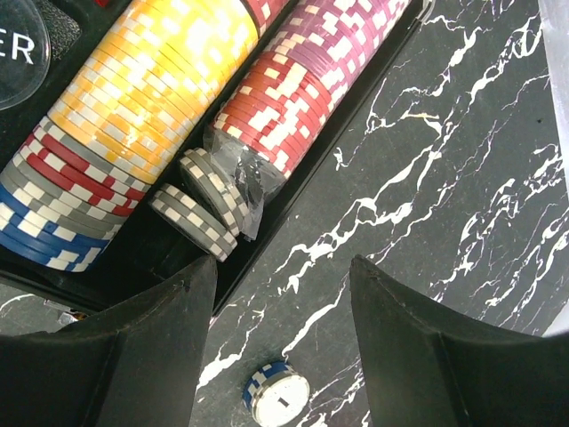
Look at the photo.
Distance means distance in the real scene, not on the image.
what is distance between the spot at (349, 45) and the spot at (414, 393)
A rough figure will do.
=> Approx. 123 mm.
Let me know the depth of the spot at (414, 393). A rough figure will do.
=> Approx. 75 mm.
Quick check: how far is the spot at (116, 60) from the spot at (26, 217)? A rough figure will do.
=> Approx. 54 mm.
